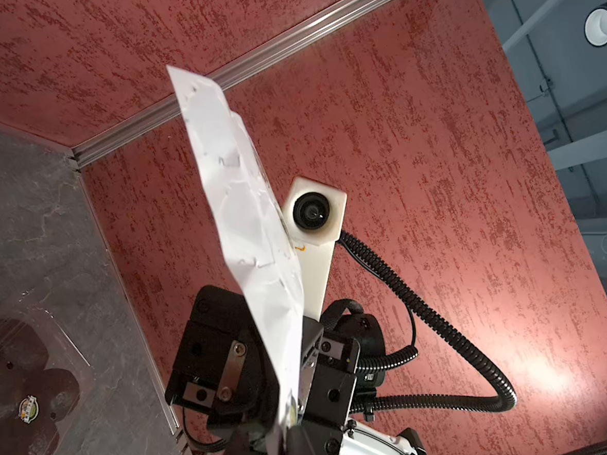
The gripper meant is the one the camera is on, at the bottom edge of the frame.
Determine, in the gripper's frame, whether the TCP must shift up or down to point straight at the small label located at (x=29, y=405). In the tool frame, the vertical direction toward the small label located at (x=29, y=405) is down.
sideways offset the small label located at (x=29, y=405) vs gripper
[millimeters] The lateral shift required before the jaws line up with the small label located at (x=29, y=405) is 247 millimeters left.
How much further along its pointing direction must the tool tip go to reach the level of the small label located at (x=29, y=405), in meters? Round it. The along-axis distance from the fingertips to the small label located at (x=29, y=405) works out to 0.19 meters.
